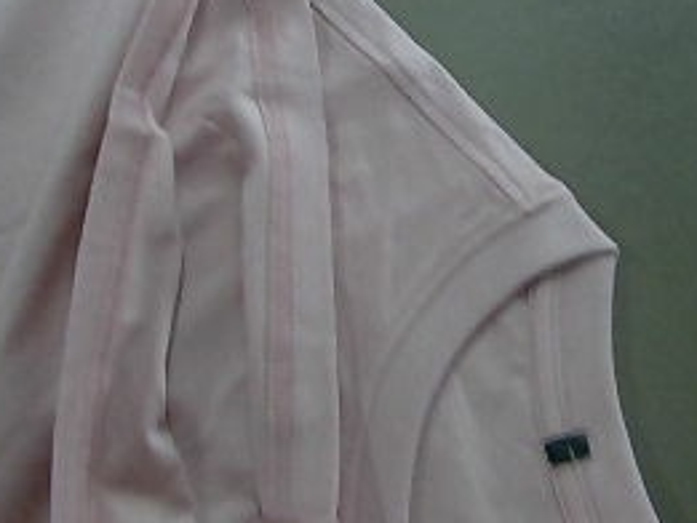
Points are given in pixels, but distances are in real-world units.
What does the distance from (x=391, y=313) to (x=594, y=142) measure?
3.27 inches

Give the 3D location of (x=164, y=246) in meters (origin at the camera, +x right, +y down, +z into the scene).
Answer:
(-0.053, -0.004, 0.359)

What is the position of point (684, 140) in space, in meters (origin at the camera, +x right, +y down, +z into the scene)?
(0.102, -0.037, 0.370)

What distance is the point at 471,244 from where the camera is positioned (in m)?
0.355

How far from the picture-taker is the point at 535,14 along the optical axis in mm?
381

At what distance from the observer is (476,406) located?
0.346 metres

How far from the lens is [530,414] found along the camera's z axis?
1.131 ft

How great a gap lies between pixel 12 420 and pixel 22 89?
0.100 m

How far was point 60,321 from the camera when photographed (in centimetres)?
36.4

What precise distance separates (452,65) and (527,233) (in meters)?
0.063

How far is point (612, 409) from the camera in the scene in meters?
0.344

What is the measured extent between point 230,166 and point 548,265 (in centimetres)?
9.7

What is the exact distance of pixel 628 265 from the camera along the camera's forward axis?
36.5 centimetres

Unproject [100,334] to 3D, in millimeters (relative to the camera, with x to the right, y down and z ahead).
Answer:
(-70, 20, 355)

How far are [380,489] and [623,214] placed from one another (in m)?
0.109

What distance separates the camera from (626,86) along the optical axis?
1.228ft

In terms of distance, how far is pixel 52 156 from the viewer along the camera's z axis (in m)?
0.374

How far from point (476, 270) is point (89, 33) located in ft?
0.458
